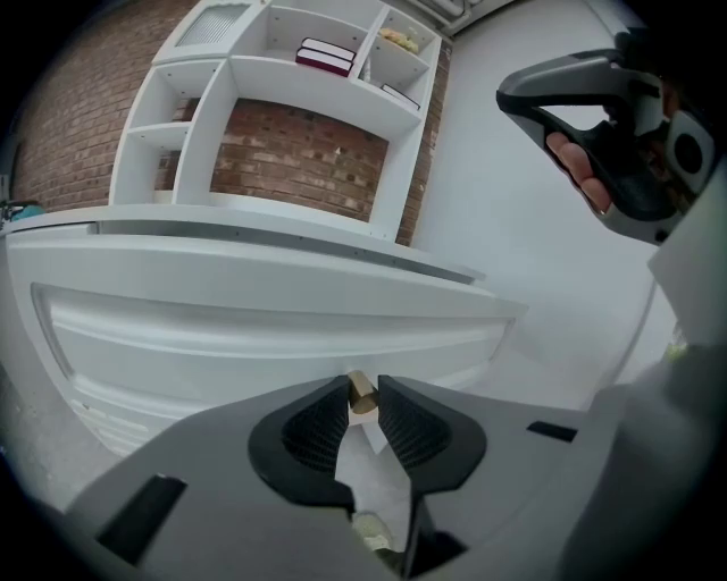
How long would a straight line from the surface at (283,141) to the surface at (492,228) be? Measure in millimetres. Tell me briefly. They're about 933 millimeters apart.
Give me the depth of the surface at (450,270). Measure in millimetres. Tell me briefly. Roughly 257 millimeters from the viewpoint.
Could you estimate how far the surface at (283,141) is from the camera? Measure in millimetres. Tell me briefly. The depth is 551 millimeters.
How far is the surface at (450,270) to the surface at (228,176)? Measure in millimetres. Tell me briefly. Close to 872 millimeters.
